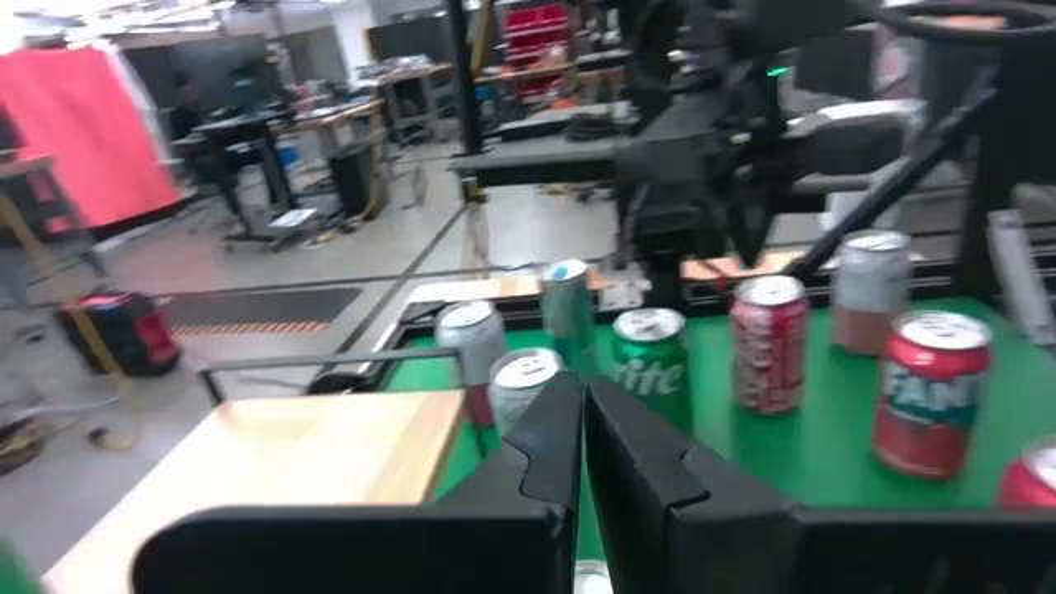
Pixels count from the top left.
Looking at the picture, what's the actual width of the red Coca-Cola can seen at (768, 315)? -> Around 5.8 centimetres.
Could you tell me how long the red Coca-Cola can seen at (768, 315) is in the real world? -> Around 12.8 centimetres.
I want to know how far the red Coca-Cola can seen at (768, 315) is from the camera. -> Around 45.7 centimetres.
